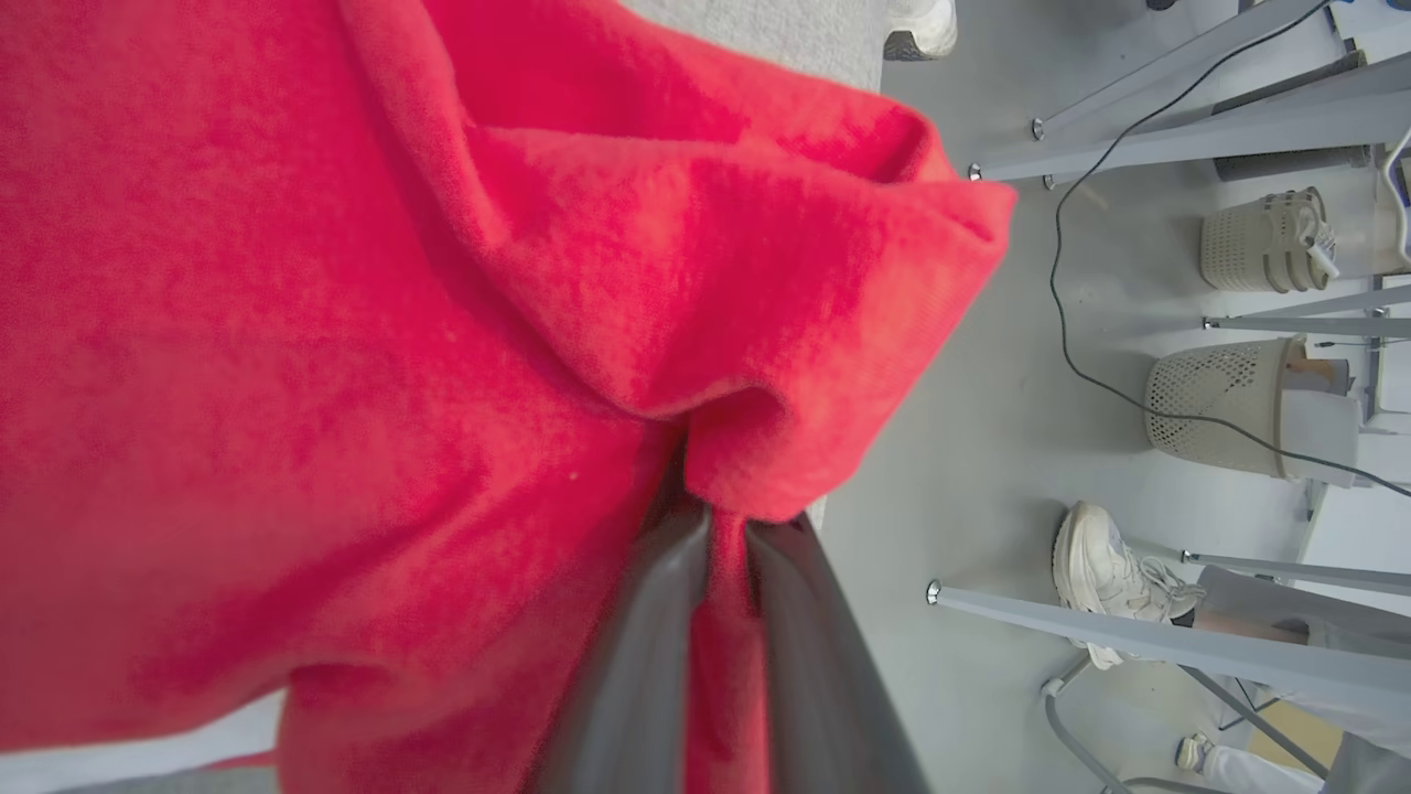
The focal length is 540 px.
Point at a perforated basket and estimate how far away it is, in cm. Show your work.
Position in the image: (1257, 260)
Opposite edges: (1263, 198), (1264, 291)
Size in the image = √((1264 - 1263)² + (291 - 198)²) = 93 px
Real size ≈ 22.4 cm
Depth = focal length × real size / size in the image = 540 × 22.4 / 93 = 130.1 cm
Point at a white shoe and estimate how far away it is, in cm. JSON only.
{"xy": [918, 42], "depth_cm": 54.6}
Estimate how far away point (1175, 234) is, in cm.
131.3
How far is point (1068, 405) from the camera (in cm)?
110.1
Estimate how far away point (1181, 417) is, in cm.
120.1
